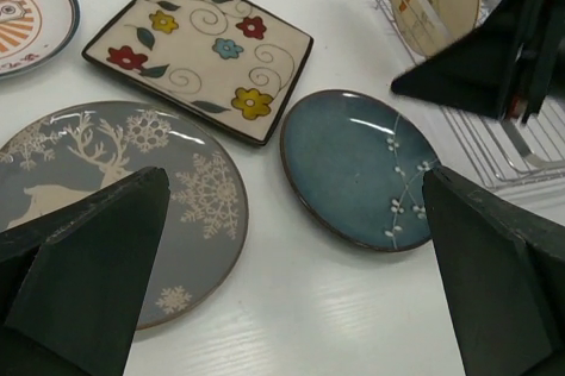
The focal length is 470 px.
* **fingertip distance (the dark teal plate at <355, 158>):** 39.9 cm
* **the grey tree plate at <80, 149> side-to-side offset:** 20.1 cm to the left
